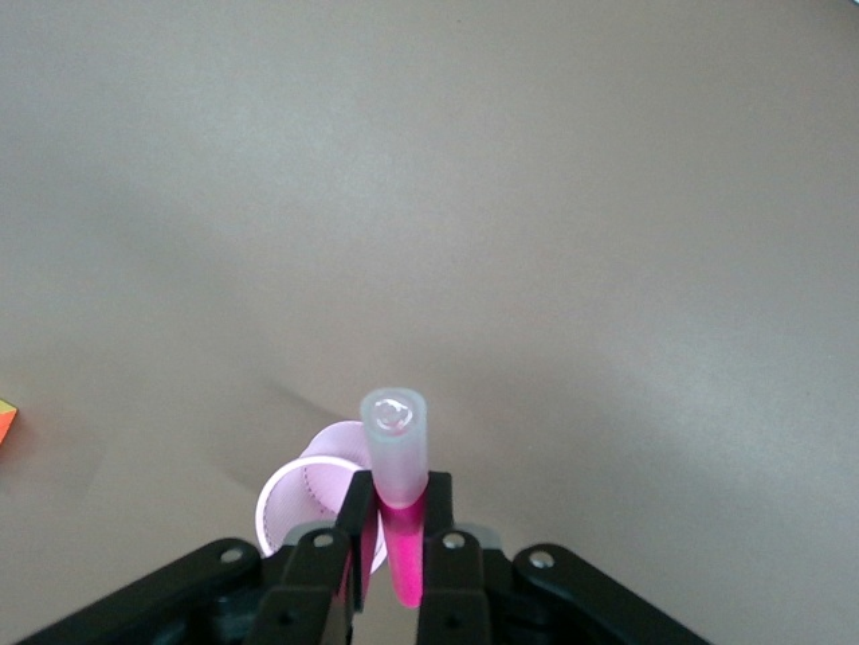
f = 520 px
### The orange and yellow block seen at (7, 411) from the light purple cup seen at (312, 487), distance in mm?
Around 260 millimetres.

